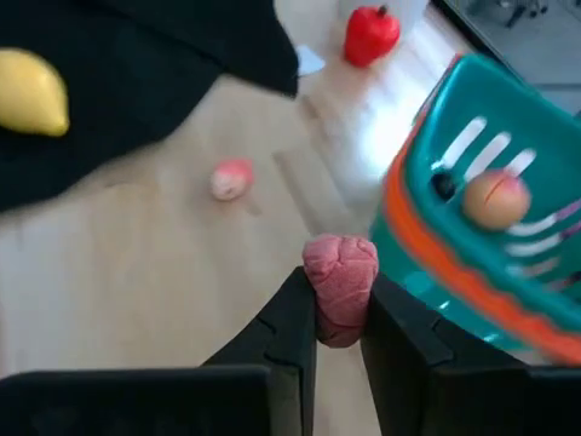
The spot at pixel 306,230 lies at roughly 27.7 cm from the camera.
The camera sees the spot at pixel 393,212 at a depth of 19.9 cm.
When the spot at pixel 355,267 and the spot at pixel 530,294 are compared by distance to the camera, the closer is the spot at pixel 355,267.
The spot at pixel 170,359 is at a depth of 20.2 cm.
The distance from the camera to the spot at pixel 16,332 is 18.8 cm.
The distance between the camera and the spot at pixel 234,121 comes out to 31.6 cm.
